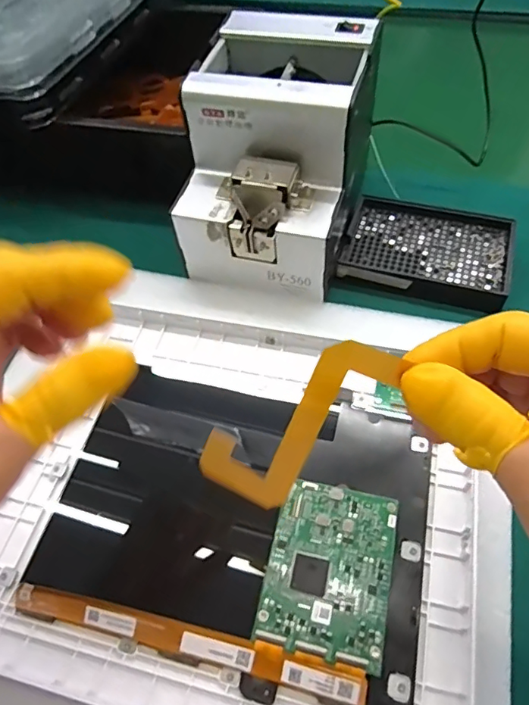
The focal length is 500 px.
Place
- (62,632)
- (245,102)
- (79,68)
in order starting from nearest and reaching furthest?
(62,632), (245,102), (79,68)

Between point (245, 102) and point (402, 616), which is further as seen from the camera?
point (245, 102)

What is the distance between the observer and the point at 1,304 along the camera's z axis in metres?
0.175

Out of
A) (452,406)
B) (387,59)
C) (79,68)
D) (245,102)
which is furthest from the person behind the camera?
(387,59)

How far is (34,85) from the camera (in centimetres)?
43.4

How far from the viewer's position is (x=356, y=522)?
30.2cm

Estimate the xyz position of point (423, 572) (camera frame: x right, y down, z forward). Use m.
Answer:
(0.093, 0.129, 0.292)

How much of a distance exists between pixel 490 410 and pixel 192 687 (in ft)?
0.736

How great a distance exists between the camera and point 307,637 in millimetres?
270

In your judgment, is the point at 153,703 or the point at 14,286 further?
the point at 153,703

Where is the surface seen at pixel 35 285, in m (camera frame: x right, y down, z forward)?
(-0.081, -0.024, 0.178)

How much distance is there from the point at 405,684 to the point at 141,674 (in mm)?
143

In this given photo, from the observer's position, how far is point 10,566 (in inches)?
12.29

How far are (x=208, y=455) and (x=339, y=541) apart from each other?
4.89 inches

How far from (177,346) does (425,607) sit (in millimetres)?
248

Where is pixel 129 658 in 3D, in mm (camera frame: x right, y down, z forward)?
(-75, 171, 278)

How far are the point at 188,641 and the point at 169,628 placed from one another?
0.041 ft

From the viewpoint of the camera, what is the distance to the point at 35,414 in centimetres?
17.1

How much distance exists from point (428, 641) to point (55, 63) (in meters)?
0.539

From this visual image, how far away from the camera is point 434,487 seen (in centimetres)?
31.9

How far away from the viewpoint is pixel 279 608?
0.915 ft

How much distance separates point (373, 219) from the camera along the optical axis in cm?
46.2
